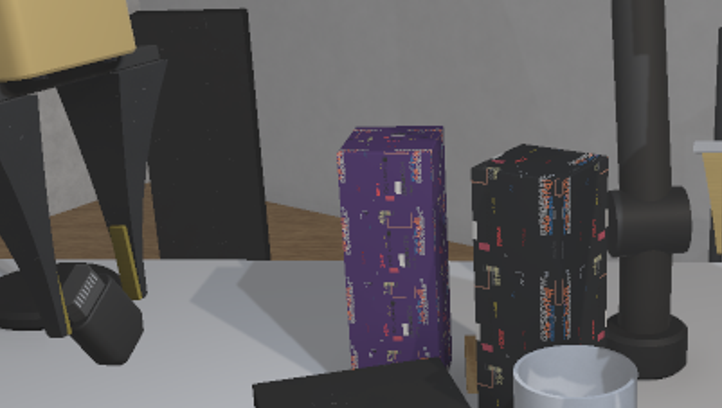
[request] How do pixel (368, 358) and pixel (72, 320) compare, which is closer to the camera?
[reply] pixel (72, 320)
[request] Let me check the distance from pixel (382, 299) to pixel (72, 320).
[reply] 20.0 inches
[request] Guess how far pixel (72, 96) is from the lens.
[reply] 18.4 inches
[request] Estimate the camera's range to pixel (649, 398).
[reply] 37.1 inches
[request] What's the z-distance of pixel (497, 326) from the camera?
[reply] 34.8 inches
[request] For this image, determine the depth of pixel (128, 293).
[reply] 18.8 inches
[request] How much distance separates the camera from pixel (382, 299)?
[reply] 37.1 inches
